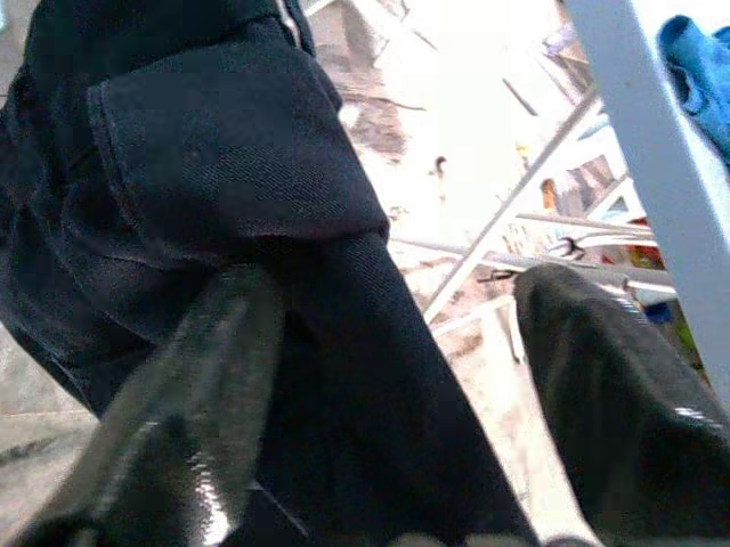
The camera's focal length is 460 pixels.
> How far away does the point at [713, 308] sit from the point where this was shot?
32.2cm
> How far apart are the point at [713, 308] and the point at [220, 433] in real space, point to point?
37.1cm
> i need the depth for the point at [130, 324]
11.8cm
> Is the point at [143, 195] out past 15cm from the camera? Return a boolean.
false
